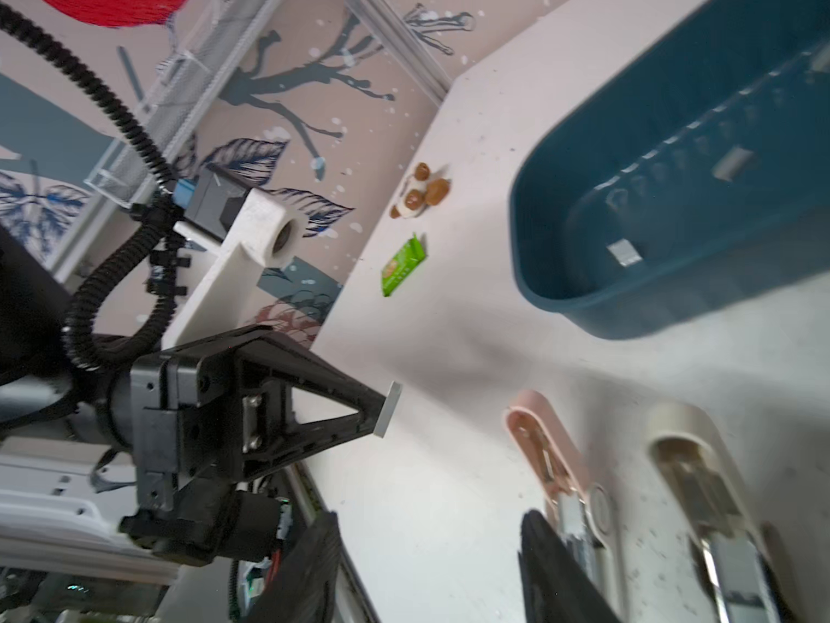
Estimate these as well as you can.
The correct sideways move for the gripper to line up with the green packet is to the left.
To reach the blue tub at (756, 157), the green packet would have to move horizontally in the image, toward the right.
Considering only the image's vertical axis, the way the green packet lies from the blue tub at (756, 157) is down.
